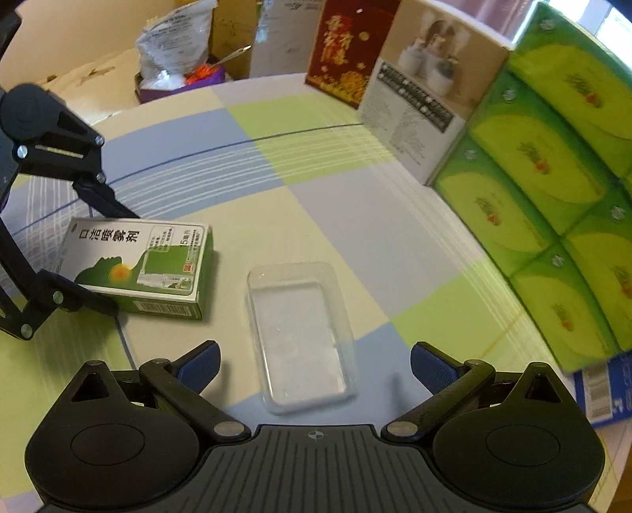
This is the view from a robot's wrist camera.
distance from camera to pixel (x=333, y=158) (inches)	11.2
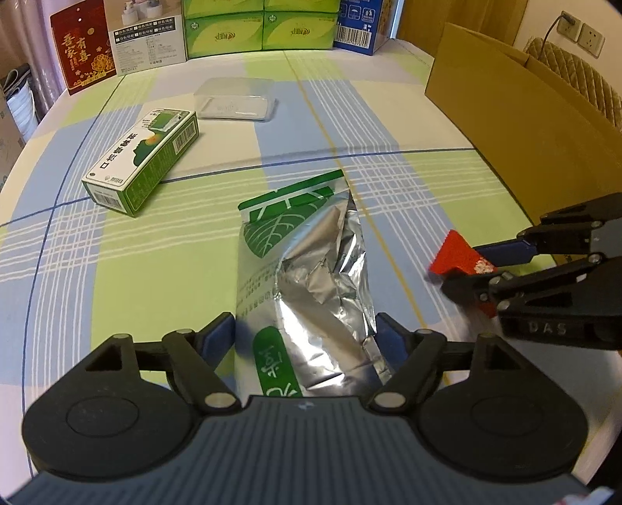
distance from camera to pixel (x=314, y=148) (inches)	10.6
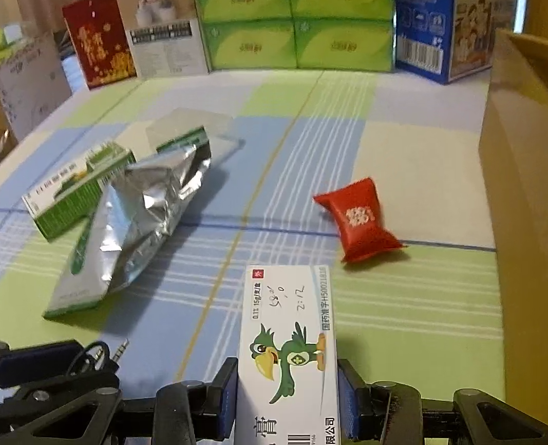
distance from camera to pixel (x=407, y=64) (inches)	19.1
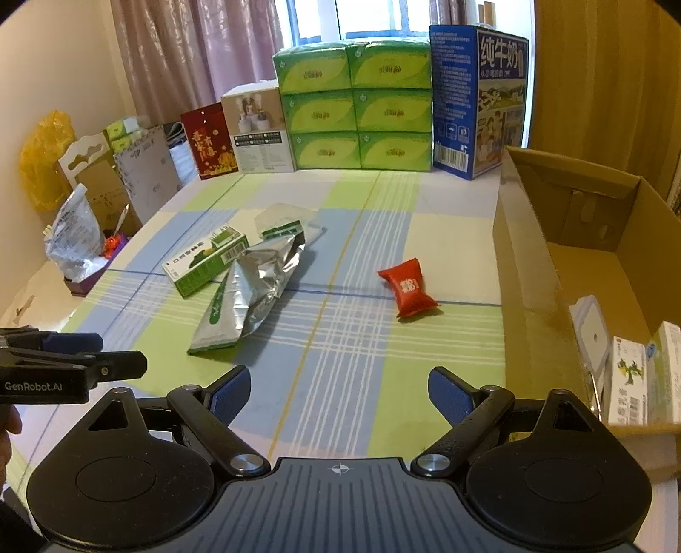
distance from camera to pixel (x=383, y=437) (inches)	9.2
